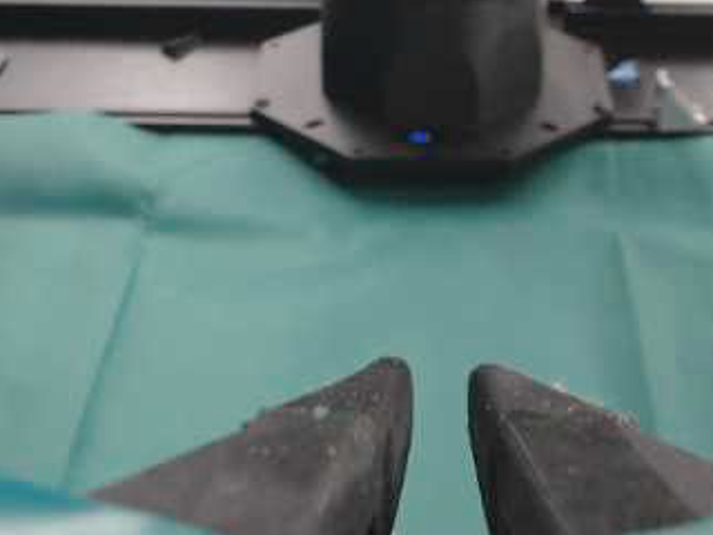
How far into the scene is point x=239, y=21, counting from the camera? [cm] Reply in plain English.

From where the picture was taken, point x=239, y=21 is about 95.0 cm away.

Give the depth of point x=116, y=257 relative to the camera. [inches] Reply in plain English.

The camera sees point x=116, y=257 at a depth of 27.9 in.

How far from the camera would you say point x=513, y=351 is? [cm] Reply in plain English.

Point x=513, y=351 appears at a camera distance of 64.5 cm.

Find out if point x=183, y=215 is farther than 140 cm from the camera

no

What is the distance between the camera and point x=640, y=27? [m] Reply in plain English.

The distance from the camera to point x=640, y=27 is 0.923 m.

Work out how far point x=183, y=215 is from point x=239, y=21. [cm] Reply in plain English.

Measured point to point, point x=183, y=215 and point x=239, y=21 are 25.7 cm apart.

